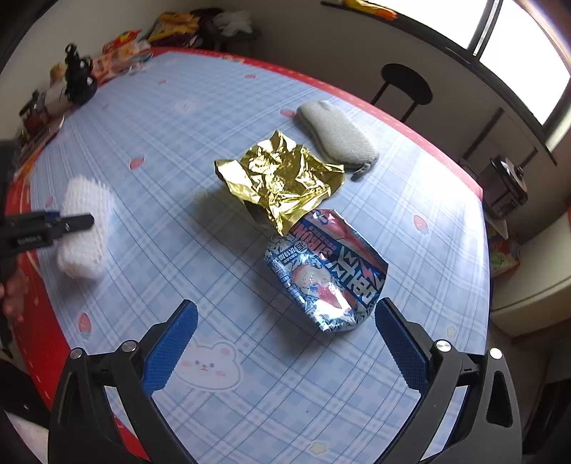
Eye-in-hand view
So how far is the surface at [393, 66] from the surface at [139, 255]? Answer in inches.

Roughly 39.4 in.

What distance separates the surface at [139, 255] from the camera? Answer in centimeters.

Roughly 20.0 cm.

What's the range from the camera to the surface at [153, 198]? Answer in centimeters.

Roughly 23.2 cm.

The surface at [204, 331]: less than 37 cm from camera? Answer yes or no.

Yes.

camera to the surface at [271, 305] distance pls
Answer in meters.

Roughly 0.195 m.

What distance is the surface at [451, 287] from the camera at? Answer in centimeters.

Roughly 21.7 cm.

